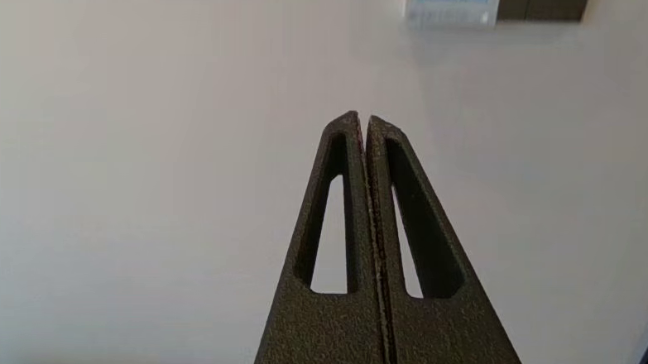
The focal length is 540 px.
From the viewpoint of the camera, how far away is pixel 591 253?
66.7cm

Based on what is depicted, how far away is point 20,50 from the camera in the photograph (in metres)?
0.505

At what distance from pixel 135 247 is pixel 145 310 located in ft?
0.366

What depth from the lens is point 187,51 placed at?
0.508 metres

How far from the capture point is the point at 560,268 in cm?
68.1

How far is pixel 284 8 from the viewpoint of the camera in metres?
0.486

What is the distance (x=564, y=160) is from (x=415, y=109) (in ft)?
0.590

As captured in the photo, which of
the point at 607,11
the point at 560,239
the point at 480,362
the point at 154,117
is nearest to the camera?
the point at 480,362

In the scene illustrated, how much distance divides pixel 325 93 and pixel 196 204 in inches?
7.97

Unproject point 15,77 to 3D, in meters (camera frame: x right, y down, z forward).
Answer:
(-0.306, -0.104, 0.521)

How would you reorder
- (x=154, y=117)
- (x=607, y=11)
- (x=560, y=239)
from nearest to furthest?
1. (x=607, y=11)
2. (x=154, y=117)
3. (x=560, y=239)

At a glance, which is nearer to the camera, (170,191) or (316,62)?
(316,62)

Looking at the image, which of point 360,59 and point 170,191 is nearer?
point 360,59

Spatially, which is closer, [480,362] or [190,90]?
[480,362]

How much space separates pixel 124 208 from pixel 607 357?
0.692 meters

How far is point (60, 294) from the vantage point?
699 mm

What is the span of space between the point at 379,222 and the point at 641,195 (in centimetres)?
62.8

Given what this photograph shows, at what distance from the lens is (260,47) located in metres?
0.508

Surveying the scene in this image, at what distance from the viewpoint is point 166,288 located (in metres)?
0.694

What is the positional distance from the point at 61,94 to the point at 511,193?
1.617 feet

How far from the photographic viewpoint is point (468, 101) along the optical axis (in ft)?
1.785

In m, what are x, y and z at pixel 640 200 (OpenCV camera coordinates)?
(0.362, 0.021, 0.619)

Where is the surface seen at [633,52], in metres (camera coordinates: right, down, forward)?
(0.300, -0.126, 0.515)
